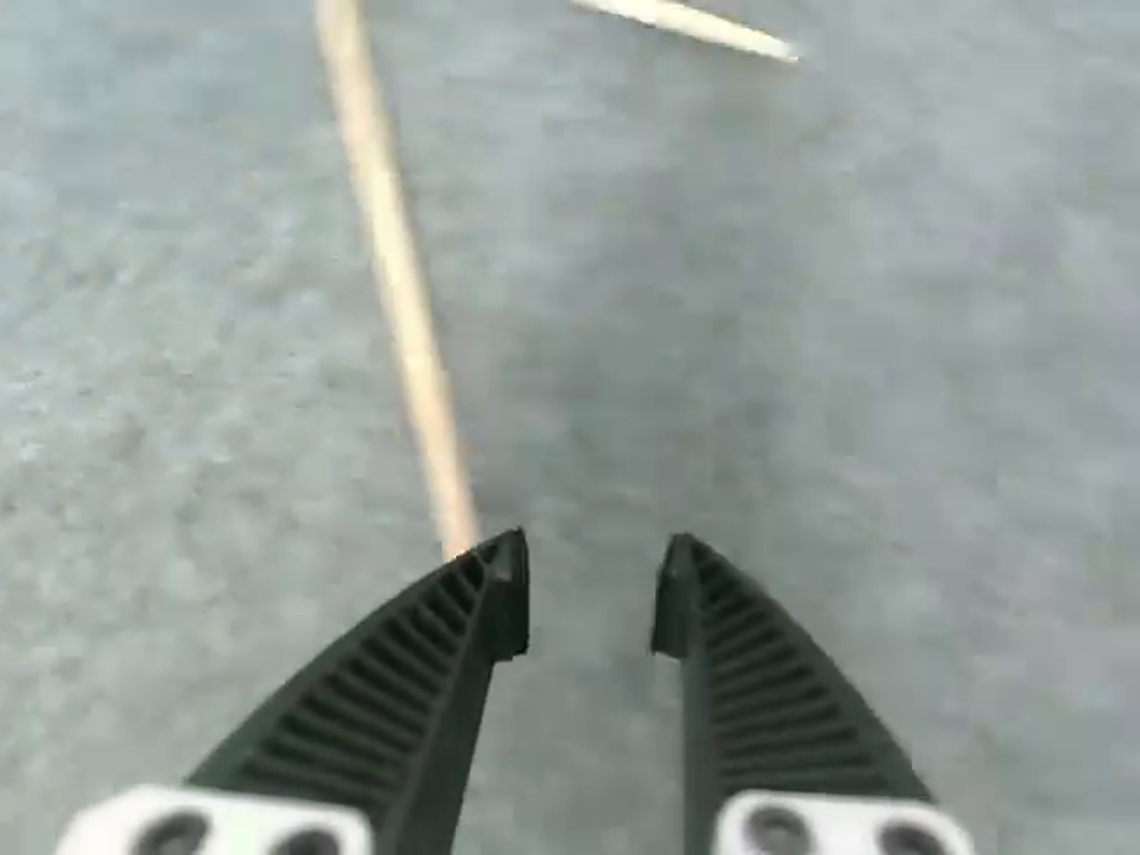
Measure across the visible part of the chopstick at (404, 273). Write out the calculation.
Actual size ≈ 1.0 cm
Edges: (375, 281), (421, 270)
Apparent size = √((421 − 375)² + (281 − 270)²) = 47 px
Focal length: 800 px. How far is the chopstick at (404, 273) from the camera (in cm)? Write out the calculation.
Distance = focal length × actual size ÷ apparent size = 800 × 1.0 ÷ 47 = 17.0 cm
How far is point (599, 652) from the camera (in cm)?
15.1
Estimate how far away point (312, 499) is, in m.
0.164
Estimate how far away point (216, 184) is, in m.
0.182
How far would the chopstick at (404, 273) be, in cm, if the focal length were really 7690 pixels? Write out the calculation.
Distance = focal length × actual size ÷ apparent size = 7690 × 1.0 ÷ 47 = 163.6 cm
